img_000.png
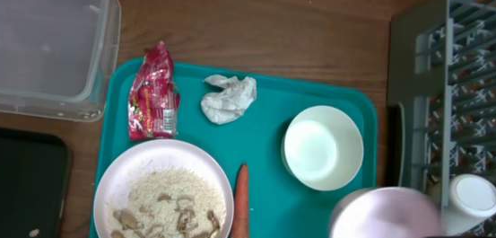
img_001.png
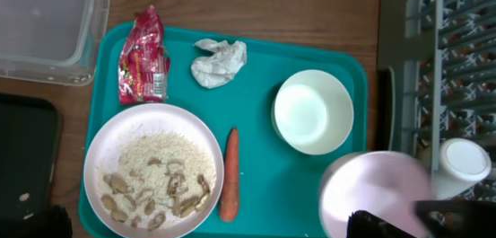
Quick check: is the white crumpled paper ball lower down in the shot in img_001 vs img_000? no
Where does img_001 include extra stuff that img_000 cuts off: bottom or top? bottom
